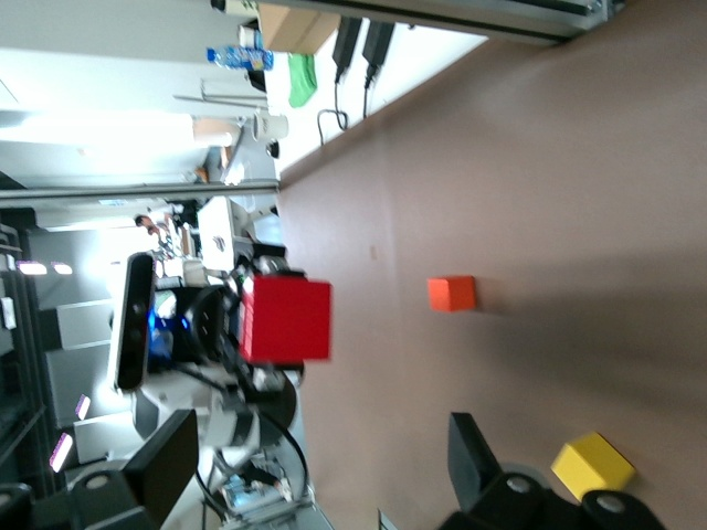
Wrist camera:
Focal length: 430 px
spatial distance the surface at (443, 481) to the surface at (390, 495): 260 mm
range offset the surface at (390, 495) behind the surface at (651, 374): 562 mm
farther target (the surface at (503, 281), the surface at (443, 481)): the surface at (443, 481)
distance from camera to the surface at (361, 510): 1152 mm
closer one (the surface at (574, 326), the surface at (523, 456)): the surface at (574, 326)
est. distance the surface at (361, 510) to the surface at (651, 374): 957 mm
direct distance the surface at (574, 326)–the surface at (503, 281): 119 mm
